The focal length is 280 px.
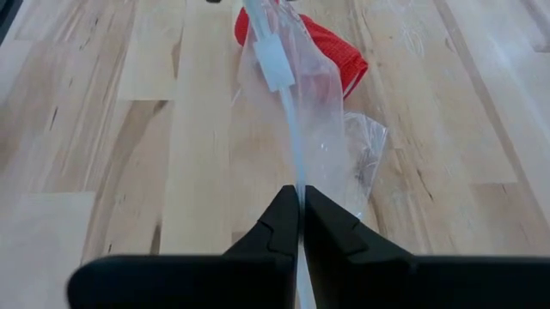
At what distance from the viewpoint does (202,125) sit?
0.687ft

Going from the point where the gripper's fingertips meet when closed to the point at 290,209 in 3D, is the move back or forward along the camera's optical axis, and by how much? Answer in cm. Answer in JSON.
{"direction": "back", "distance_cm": 2.8}

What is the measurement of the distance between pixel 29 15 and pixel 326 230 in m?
0.31

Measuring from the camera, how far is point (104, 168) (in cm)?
18.8

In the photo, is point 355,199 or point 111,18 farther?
point 111,18

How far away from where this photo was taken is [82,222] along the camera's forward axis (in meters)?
0.17

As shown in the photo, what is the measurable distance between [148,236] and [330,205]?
13.4cm

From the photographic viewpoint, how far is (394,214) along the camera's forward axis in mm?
193

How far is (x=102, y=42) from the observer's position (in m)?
0.24

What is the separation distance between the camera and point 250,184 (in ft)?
0.63

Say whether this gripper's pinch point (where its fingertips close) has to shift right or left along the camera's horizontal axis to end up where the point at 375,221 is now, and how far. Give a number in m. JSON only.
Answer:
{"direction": "right", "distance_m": 0.059}

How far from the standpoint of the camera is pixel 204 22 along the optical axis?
257 mm

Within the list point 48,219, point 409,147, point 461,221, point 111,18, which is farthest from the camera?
point 111,18

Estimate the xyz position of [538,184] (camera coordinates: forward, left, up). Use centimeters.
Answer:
(21.4, -20.5, -2.5)

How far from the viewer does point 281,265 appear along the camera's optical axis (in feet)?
0.12

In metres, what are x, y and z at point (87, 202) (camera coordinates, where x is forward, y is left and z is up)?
(0.177, 0.119, -0.032)

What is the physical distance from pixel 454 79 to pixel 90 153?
30.7 centimetres

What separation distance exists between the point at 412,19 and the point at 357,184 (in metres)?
0.20

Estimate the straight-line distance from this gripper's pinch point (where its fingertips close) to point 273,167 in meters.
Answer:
0.09

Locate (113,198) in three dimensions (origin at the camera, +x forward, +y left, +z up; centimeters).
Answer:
(18.0, 10.4, -3.0)

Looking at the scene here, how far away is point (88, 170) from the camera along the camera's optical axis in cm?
18.6

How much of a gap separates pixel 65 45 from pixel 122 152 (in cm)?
11.7

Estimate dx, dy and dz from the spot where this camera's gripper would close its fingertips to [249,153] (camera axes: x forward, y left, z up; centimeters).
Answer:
(9.4, 2.8, 1.8)

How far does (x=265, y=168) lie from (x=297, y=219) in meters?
0.12

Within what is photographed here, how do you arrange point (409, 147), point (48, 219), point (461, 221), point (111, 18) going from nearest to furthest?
point (48, 219), point (461, 221), point (409, 147), point (111, 18)

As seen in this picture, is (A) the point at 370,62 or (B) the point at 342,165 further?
(A) the point at 370,62
